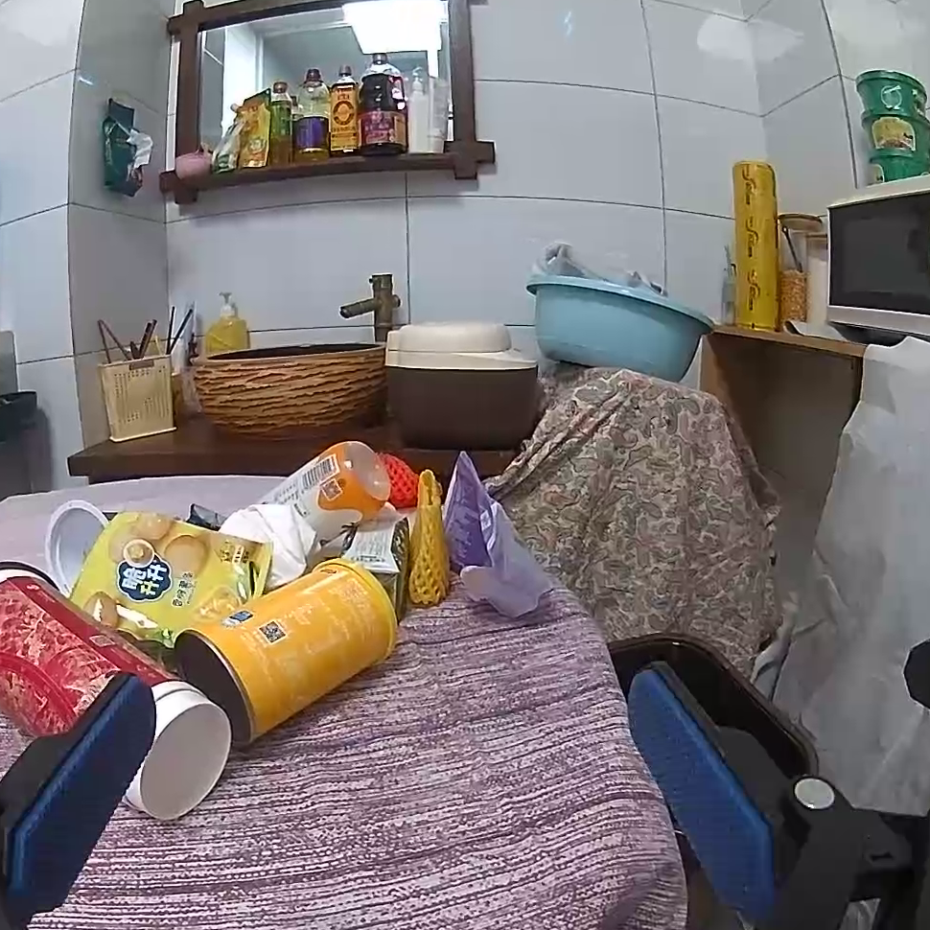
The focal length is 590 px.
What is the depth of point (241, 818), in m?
0.24
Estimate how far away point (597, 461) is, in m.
0.85
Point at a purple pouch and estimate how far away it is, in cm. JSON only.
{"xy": [487, 552], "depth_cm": 37.8}
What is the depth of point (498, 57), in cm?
105.6
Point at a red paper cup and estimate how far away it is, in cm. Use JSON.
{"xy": [56, 658], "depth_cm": 23.8}
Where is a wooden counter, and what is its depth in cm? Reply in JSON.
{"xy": [238, 447], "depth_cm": 95.7}
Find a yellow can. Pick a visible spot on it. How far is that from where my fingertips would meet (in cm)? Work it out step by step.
Where the fingertips would meet: at (391, 656), depth ≈ 13.1 cm
Yellow can: at (295, 648), depth ≈ 28.9 cm
Ahead = object depth − fingertip depth = 28.9 − 13.1 = 15.8 cm
Right of the fingertips ≈ -4.9 cm
Down from the fingertips ≈ 3.9 cm
Distance = √(ahead² + right² + down²) = √(15.8² + (-4.9)² + 3.9²) = 17.0 cm
